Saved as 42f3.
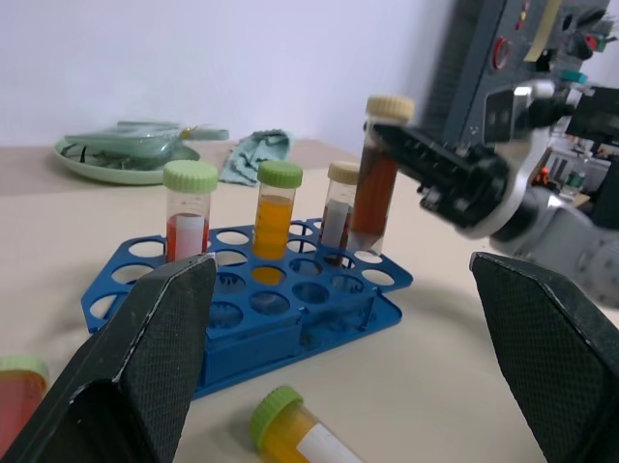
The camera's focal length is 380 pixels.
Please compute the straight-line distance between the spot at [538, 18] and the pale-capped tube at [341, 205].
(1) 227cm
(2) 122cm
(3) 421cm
2
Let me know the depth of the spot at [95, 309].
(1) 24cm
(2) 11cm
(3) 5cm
1
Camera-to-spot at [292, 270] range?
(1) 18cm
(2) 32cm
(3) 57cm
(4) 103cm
2
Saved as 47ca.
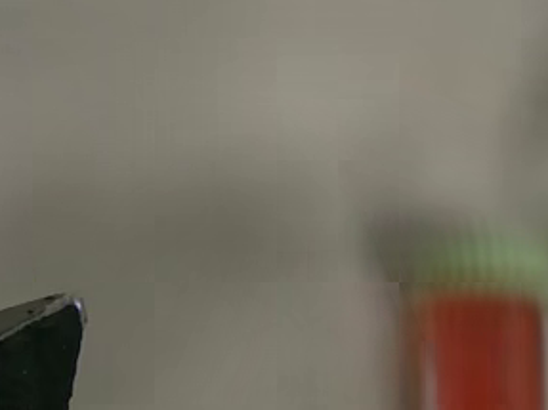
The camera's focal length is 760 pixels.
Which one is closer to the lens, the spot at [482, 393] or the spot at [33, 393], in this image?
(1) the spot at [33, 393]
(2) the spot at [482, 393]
1
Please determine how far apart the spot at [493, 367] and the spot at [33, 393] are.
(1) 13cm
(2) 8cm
1
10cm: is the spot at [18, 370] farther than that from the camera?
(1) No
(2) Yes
1
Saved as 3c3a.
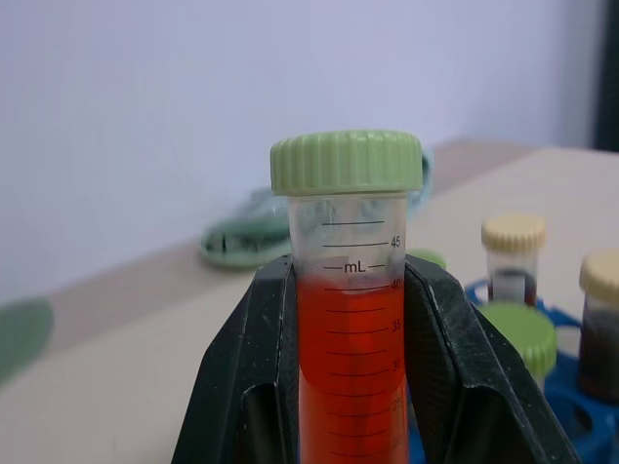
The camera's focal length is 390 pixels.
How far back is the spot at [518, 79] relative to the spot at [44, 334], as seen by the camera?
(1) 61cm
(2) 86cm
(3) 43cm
3
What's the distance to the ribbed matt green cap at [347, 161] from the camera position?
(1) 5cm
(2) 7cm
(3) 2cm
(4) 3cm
2
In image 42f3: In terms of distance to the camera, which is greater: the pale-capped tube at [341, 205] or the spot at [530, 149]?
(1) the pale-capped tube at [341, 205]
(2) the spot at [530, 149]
1
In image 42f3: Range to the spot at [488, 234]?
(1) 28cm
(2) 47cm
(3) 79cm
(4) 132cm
1
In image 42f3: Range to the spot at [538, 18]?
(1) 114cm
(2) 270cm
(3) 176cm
1
